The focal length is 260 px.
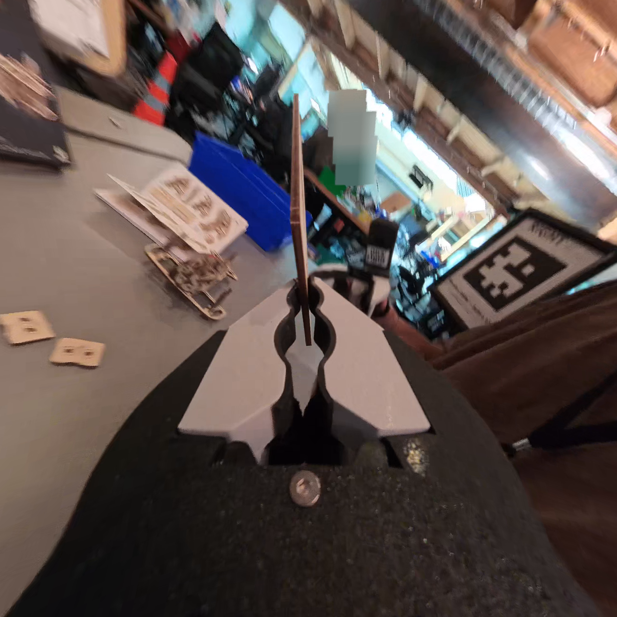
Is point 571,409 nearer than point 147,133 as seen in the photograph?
Yes

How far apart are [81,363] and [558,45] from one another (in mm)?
4858

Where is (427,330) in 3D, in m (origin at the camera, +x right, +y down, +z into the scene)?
(1.569, 0.285, 3.402)

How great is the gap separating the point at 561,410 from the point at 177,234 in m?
0.520

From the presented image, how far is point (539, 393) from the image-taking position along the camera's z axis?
29.1 cm

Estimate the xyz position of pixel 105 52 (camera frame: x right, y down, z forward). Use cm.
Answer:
(-31.4, -39.8, 40.2)

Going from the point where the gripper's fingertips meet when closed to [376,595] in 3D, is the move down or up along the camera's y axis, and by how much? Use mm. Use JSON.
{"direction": "down", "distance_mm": 57}

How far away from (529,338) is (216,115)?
3.302 m

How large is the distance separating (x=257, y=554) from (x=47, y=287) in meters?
0.314

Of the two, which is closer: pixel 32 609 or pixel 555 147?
pixel 32 609

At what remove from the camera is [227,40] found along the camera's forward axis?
6.681ft

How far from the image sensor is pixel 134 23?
2782 mm

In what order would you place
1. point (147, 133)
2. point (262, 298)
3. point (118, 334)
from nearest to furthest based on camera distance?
1. point (118, 334)
2. point (262, 298)
3. point (147, 133)

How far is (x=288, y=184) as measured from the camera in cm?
250.5

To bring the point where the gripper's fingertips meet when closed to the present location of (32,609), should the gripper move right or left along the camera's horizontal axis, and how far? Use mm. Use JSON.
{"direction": "left", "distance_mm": 42}

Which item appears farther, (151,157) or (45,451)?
(151,157)

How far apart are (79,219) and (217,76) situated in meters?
2.824

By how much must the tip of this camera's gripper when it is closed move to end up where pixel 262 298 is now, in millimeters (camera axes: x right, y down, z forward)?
(-85, -4, 321)

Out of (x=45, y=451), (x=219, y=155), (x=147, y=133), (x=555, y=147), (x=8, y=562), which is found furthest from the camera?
(x=555, y=147)

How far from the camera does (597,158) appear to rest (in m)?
2.740

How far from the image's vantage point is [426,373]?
7.9cm

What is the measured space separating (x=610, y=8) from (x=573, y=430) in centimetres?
440.2

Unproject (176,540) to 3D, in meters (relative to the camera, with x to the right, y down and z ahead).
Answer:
(-0.022, 0.039, 0.043)

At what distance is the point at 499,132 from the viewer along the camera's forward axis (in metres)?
3.405

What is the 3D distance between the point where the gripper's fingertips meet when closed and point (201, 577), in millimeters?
127

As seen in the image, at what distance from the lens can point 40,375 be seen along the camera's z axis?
19.4 centimetres

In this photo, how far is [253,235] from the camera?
24.49 inches
